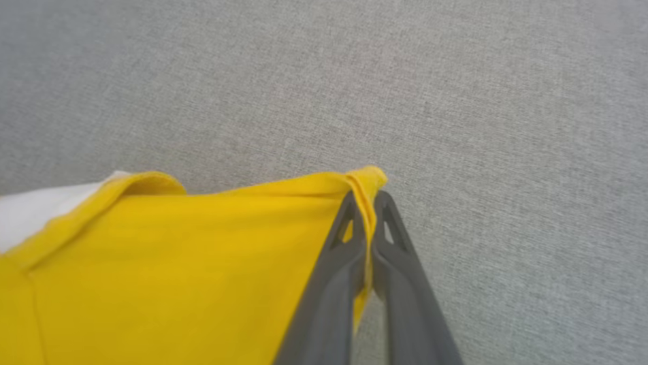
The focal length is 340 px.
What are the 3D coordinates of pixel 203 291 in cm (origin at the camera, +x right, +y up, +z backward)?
(-4.6, -4.2, -13.8)

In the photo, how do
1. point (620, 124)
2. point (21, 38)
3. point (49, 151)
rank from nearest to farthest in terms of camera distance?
point (620, 124) → point (49, 151) → point (21, 38)

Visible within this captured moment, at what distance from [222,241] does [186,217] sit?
0.018m

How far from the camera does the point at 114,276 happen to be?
145 mm

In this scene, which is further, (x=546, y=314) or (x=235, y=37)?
(x=235, y=37)

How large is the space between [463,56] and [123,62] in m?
0.192

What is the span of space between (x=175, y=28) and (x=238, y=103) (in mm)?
68

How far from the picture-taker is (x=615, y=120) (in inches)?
6.21

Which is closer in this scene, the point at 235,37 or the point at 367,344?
the point at 367,344

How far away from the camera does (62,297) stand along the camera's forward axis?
0.477 feet

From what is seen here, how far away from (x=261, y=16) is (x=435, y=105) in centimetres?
11.5

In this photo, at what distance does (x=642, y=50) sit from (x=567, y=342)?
17.0 cm

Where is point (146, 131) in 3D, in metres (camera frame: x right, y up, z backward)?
(-0.091, 0.027, -0.182)

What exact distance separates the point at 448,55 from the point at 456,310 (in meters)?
0.132

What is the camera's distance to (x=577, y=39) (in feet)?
0.579

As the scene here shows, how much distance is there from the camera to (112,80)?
194 mm

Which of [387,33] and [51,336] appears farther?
[387,33]

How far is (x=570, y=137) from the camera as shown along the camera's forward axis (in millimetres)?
157

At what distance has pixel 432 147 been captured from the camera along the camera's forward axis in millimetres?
162

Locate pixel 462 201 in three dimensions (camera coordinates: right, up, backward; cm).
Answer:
(6.5, -0.9, -15.3)

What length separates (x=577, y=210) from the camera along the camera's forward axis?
0.479 feet

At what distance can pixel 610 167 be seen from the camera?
15.0 centimetres

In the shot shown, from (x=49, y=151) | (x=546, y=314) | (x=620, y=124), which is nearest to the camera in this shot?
(x=546, y=314)
